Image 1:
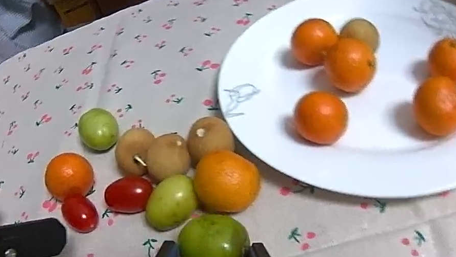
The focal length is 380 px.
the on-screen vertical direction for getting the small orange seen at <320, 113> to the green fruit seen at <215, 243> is down
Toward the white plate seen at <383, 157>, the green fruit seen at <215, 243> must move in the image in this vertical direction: up.
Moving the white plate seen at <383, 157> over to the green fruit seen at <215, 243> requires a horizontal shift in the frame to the left.
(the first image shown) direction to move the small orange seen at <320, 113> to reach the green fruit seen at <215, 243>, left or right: left
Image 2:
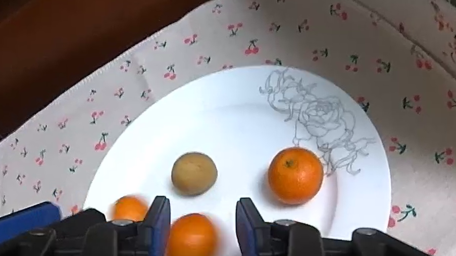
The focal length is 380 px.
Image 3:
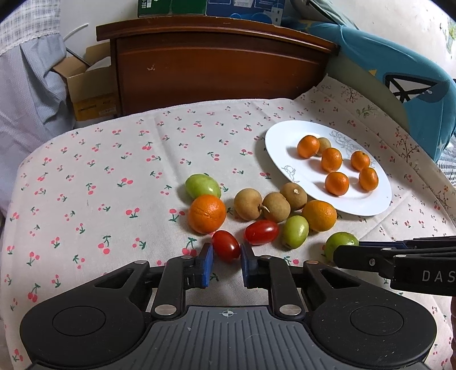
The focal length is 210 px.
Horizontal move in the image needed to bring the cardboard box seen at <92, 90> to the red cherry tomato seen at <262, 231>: right.
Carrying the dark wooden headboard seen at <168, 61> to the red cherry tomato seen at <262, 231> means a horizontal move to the right in the frame.
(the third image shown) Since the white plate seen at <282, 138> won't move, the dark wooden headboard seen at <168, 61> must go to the right in the image to meet it.
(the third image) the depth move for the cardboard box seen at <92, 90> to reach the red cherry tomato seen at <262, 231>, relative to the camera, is closer
